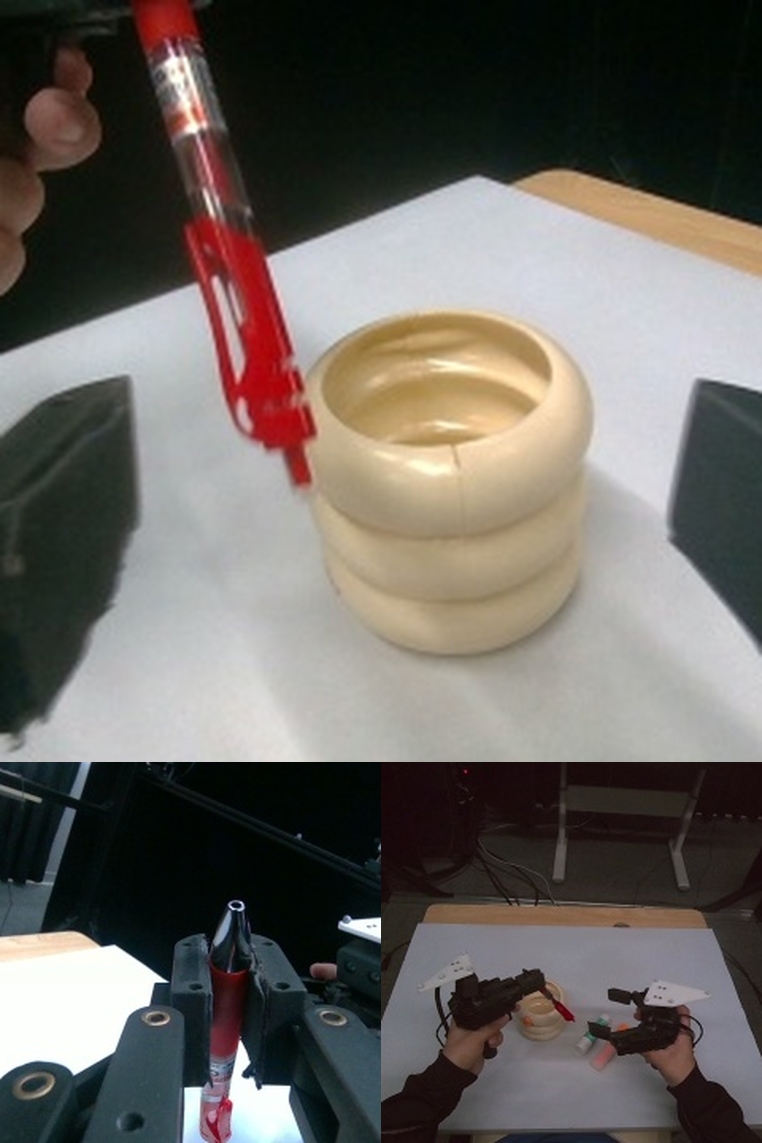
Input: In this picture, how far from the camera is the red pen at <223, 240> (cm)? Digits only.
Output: 13.7
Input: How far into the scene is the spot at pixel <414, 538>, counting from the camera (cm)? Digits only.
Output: 22.2
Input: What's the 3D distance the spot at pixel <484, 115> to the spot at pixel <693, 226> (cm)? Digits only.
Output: 80.6
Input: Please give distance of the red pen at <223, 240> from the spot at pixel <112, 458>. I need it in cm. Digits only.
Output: 6.6
